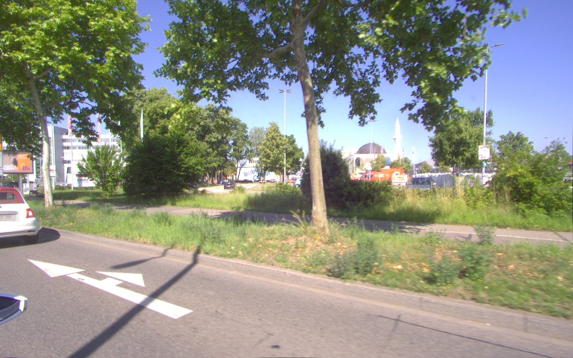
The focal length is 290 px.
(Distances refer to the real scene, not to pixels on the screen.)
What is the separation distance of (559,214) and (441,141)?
73.3 ft

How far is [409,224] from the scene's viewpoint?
34.8 feet

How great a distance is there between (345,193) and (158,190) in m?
14.6

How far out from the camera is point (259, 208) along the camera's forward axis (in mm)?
15408

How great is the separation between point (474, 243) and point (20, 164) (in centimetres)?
4815

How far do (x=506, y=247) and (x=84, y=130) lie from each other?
21.3 m

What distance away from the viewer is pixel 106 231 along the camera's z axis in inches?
314

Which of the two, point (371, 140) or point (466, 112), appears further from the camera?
point (371, 140)

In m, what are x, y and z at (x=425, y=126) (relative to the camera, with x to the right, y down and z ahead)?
(3.20, -1.30, 6.76)

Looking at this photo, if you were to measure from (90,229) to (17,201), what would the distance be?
1791mm

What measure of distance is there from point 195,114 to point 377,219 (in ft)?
26.0

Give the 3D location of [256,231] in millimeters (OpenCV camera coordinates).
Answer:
(-767, 1161, 7463)

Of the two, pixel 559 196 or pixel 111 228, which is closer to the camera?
pixel 111 228

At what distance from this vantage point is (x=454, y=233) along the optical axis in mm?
8513

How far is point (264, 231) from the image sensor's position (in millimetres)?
7783

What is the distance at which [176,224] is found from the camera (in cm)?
816

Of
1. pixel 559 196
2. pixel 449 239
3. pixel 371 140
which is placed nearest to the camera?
pixel 449 239

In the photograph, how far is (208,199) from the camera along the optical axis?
18043mm

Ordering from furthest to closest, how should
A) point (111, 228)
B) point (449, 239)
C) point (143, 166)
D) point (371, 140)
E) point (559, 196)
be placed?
point (371, 140), point (143, 166), point (559, 196), point (111, 228), point (449, 239)

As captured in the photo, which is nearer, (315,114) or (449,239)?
(315,114)

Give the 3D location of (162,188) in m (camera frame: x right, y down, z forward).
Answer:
(-9.08, 0.30, 21.45)

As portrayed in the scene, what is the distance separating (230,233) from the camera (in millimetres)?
7113

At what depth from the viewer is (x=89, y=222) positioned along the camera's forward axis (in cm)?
982
